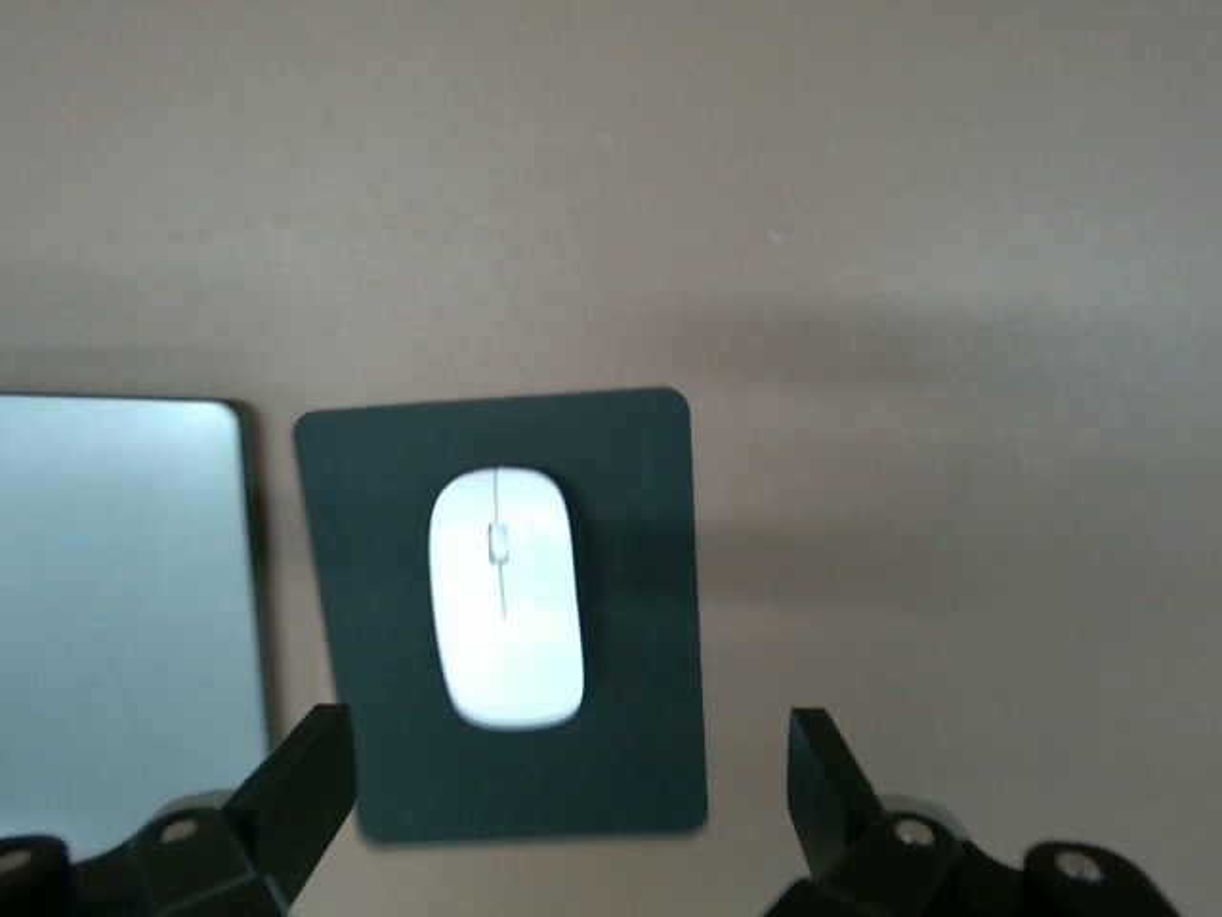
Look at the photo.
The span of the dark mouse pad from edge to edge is 15.9 cm.
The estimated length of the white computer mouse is 11.4 cm.
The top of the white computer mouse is 1.6 cm above the table.
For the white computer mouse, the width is 5.8 cm.
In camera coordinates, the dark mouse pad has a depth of 33.2 cm.
